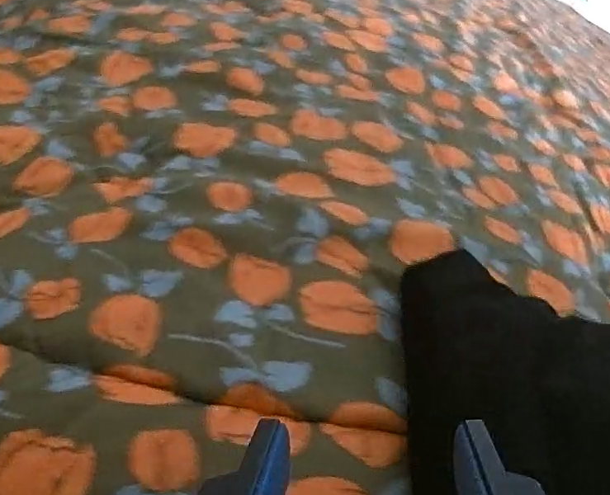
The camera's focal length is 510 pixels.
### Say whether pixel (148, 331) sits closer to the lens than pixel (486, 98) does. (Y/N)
Y

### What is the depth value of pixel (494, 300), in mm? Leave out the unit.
270

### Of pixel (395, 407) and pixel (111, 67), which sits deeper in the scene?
pixel (111, 67)

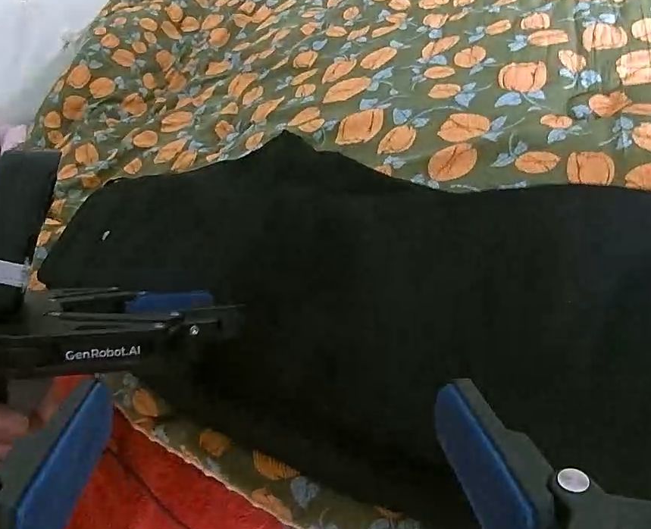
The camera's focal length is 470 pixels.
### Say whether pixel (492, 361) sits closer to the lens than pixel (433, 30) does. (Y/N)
Y

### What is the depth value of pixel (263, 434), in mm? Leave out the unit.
255

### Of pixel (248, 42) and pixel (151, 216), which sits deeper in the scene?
pixel (248, 42)

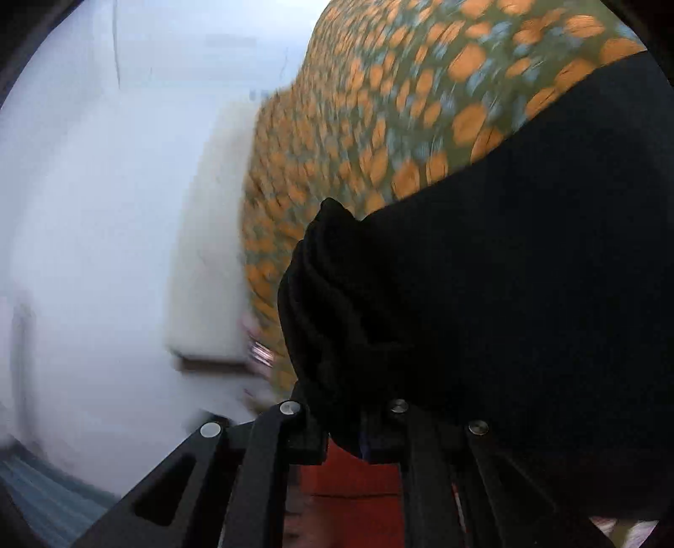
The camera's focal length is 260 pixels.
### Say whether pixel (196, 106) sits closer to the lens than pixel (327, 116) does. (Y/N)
N

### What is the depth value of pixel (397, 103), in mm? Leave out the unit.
281

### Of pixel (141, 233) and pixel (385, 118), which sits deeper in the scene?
pixel (141, 233)

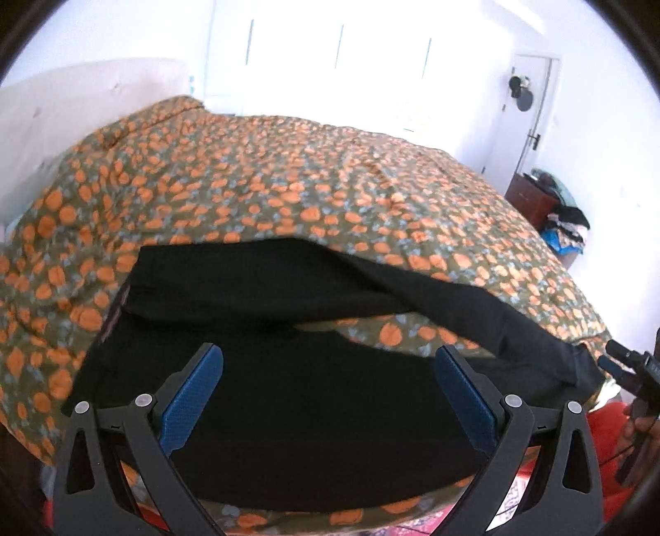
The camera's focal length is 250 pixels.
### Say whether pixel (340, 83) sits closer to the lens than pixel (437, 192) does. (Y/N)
N

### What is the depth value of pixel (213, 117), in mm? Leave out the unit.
1199

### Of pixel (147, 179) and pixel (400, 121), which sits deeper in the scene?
pixel (400, 121)

